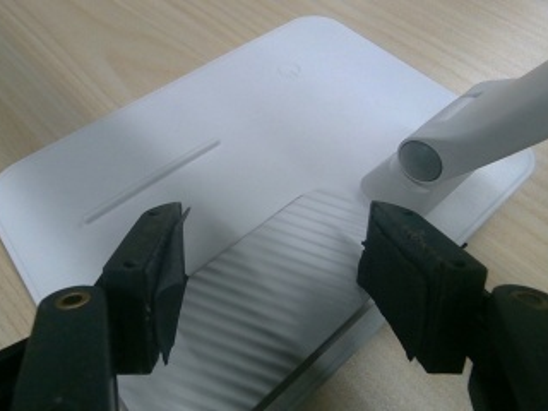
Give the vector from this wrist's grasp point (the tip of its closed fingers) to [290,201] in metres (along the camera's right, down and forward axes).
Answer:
(0.007, -0.008, 0.017)

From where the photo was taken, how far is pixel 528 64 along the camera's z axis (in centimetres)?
20.5

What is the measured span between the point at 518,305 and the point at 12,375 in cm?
8.5

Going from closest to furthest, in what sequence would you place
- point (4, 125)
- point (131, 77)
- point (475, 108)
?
1. point (475, 108)
2. point (4, 125)
3. point (131, 77)

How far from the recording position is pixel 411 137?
0.112 meters

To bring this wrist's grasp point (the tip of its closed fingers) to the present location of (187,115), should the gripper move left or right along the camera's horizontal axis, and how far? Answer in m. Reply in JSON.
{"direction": "left", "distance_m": 0.033}

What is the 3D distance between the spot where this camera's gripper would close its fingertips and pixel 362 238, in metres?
0.032

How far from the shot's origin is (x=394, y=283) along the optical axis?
84 millimetres

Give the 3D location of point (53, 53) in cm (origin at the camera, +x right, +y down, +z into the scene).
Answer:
(-10.9, -7.5, 17.5)

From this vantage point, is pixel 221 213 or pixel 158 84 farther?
pixel 158 84

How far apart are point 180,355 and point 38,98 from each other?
0.137 meters

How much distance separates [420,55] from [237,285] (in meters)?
0.160

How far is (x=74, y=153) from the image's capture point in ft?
0.441

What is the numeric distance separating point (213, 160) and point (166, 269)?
6.7 centimetres

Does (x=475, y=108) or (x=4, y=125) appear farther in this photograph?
(x=4, y=125)

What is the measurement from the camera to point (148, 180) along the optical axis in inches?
5.11

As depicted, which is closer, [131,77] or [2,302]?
[2,302]

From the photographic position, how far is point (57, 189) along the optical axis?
12.5 cm

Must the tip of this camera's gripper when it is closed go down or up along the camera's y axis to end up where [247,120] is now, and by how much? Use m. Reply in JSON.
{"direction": "up", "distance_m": 0.040}

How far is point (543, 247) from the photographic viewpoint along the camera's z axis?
0.487 ft

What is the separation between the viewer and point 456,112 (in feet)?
0.345

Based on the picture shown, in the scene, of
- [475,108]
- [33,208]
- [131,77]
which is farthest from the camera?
[131,77]

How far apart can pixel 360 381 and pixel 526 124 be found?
8.3 centimetres

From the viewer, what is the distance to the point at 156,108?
14.8 centimetres

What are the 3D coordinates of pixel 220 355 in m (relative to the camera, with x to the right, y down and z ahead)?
(-0.015, 0.042, 0.103)

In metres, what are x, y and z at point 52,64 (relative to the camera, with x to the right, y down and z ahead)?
(-0.108, -0.069, 0.171)

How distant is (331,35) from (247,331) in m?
0.143
